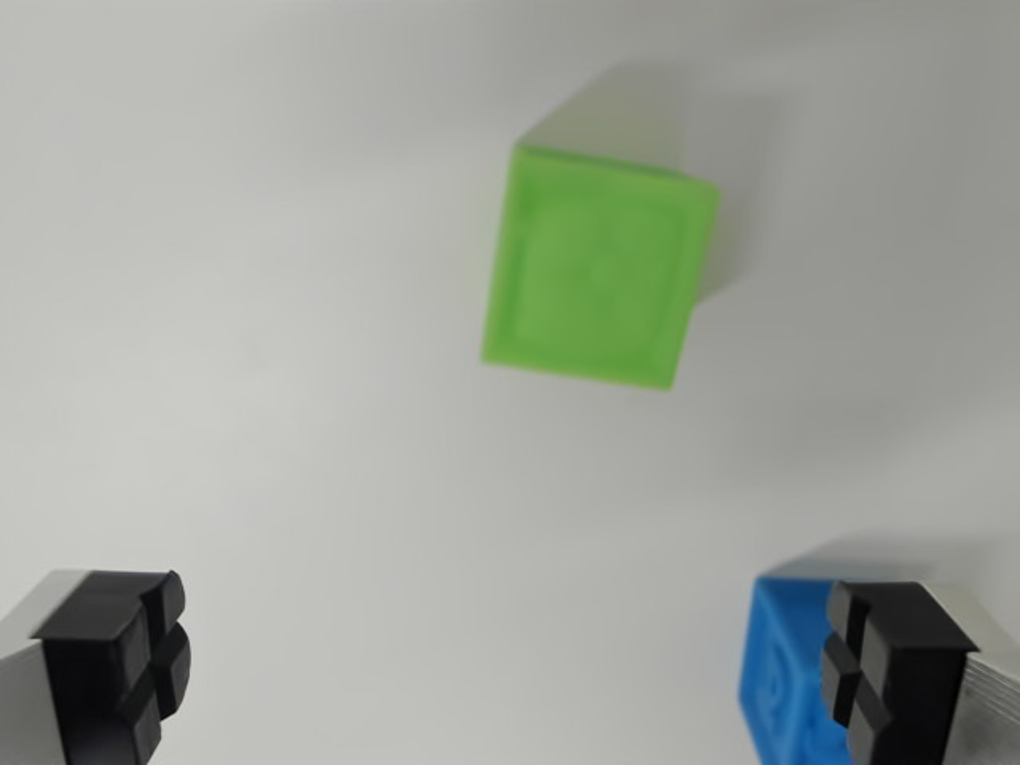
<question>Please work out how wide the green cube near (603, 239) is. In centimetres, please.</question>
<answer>I'd put it at 5 cm.</answer>
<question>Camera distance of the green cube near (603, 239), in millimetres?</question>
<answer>207 mm from the camera.</answer>
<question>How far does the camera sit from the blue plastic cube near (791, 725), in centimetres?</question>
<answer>Looks like 26 cm.</answer>
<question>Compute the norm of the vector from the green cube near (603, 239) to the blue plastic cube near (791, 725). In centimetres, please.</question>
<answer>Around 16 cm, point to point.</answer>
